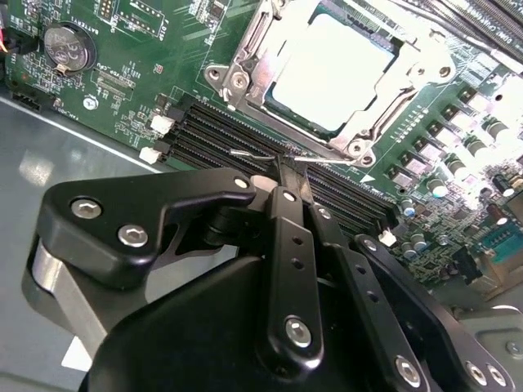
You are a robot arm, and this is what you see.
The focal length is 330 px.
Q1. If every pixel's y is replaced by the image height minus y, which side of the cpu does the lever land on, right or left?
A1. left

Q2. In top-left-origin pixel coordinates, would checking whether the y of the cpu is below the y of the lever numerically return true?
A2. yes

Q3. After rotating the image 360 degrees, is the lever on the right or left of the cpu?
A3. left

